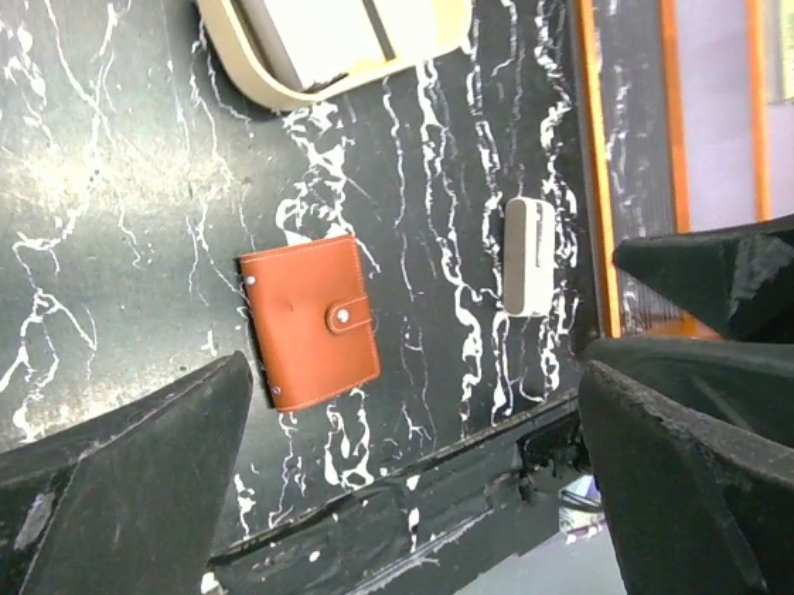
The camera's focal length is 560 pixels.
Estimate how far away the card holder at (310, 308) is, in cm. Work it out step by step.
True span ≈ 10.2 cm
Edge pixels: (296, 246), (328, 397)
Span in the image = √((328 - 296)² + (397 - 246)²) = 154 px
Distance = focal length · true span / span in the image = 560 · 10.2 / 154 = 37.1 cm
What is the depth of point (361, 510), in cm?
41.7
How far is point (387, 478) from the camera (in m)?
0.431
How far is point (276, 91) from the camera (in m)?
0.318
